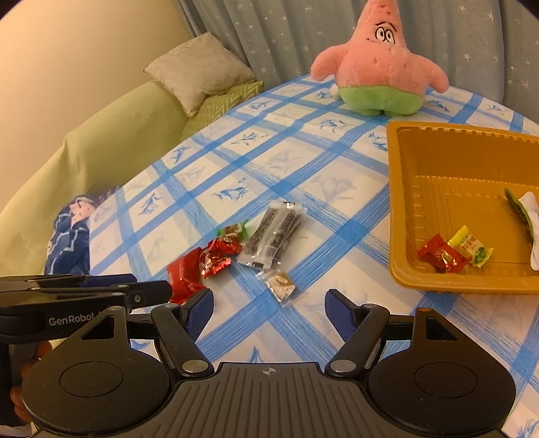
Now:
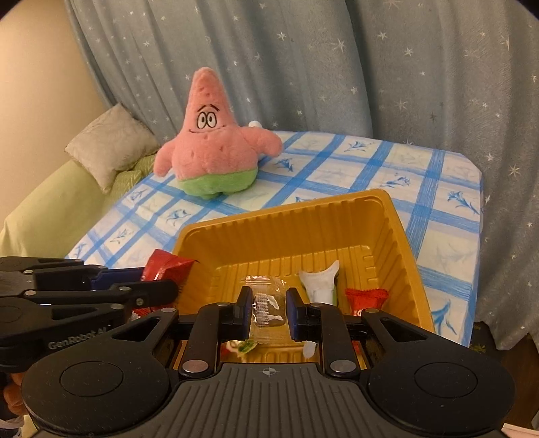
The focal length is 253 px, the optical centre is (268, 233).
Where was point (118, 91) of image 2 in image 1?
[209, 19]
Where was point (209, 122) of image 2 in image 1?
[388, 38]
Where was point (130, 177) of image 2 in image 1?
[225, 100]
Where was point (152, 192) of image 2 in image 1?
[282, 103]
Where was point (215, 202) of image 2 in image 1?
[379, 120]
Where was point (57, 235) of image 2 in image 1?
[125, 155]
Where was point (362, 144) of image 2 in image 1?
[499, 108]
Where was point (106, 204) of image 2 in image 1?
[188, 127]
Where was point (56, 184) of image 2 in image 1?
[131, 102]
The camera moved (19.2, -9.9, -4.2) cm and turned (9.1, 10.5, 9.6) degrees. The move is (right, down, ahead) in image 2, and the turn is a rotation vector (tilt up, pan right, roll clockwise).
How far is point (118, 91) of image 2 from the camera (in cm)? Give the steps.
Same point in image 1: (209, 19)
Lens distortion: too large to triangulate
Depth ≈ 110.9 cm
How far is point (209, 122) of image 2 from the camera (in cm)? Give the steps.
Same point in image 1: (388, 38)
Lens distortion: too large to triangulate
Depth ≈ 41.2 cm
